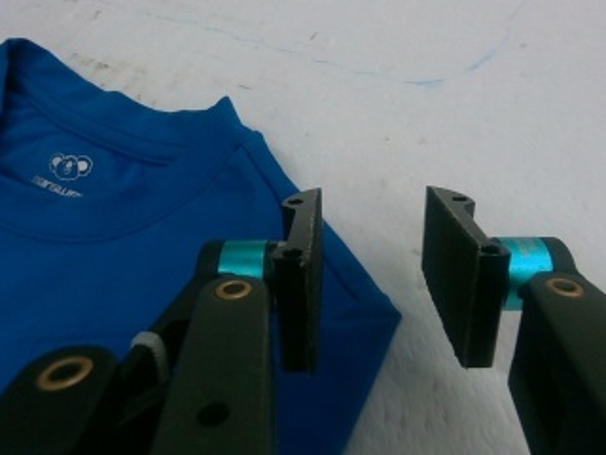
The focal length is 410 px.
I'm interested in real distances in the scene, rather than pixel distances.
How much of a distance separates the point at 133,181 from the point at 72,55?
0.333 feet

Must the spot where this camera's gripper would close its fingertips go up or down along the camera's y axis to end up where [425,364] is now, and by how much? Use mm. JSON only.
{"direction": "down", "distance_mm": 30}

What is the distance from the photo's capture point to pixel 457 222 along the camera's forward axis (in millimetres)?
83

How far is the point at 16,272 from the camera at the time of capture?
14.6 cm

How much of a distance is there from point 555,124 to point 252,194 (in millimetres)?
105

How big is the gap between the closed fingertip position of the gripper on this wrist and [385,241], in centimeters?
1.8

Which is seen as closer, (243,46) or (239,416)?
(239,416)

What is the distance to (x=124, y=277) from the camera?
13.5 centimetres

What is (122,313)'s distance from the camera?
12.9 cm

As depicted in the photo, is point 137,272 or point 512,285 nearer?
point 512,285

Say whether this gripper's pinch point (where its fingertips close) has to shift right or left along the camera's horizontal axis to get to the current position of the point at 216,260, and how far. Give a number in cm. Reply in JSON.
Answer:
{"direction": "left", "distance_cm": 3.4}

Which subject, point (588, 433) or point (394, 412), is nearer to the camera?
point (588, 433)

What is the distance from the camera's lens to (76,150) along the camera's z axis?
0.168 meters

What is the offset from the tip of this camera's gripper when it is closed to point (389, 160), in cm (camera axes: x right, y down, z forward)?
(1.3, -3.0, 3.0)

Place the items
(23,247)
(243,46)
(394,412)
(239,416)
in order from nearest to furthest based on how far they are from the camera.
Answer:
(239,416)
(394,412)
(23,247)
(243,46)

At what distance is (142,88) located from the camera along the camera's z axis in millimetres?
186

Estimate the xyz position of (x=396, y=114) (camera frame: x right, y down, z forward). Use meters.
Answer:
(0.035, -0.042, 0.150)

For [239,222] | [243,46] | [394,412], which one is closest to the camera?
[394,412]

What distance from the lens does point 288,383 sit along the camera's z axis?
0.097m

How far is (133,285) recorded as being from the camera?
0.132 metres

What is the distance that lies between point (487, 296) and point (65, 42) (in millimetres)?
235

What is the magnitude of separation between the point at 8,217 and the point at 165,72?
0.282 ft

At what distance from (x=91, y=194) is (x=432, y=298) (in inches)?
4.87

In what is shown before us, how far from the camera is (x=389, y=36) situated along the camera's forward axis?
172 millimetres

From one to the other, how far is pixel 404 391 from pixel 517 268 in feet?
0.160

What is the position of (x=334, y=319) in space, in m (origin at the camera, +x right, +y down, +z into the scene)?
(0.008, 0.024, 0.108)

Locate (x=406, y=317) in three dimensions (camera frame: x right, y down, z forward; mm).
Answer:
(29, 25, 115)
